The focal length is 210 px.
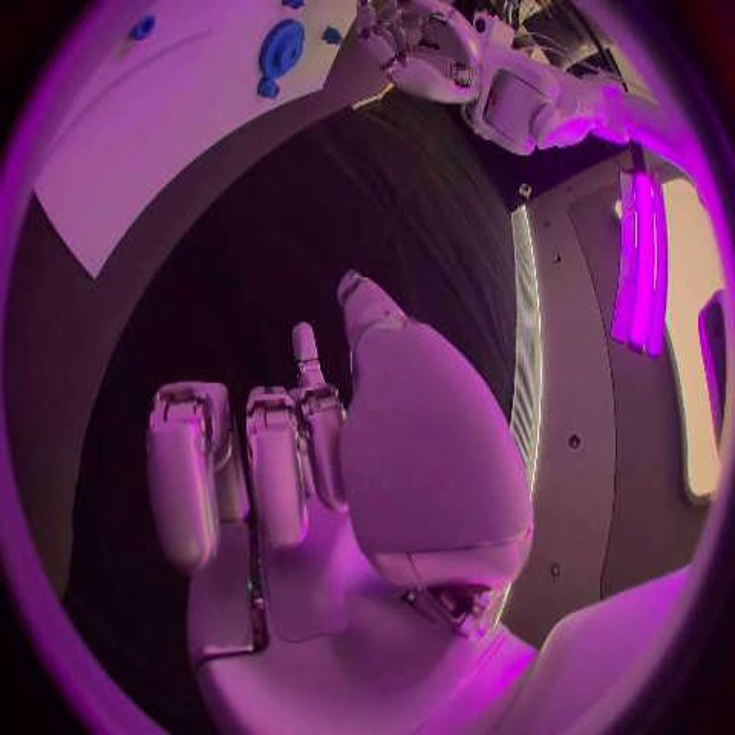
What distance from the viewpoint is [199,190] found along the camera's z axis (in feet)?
0.560
